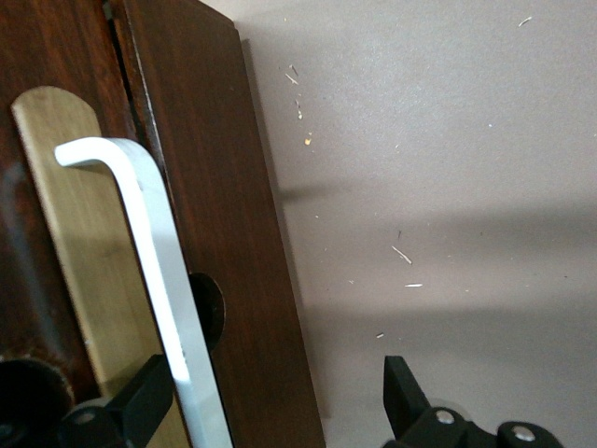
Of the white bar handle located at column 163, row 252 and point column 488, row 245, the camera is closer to the white bar handle located at column 163, row 252.
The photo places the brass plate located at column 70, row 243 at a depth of 12 cm.
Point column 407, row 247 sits 24 cm from the camera.
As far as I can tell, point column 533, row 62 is 20 cm from the camera.
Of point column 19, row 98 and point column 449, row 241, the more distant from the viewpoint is point column 449, row 241.
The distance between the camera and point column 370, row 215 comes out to 25 cm.
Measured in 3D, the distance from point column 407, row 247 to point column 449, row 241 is 3 cm.
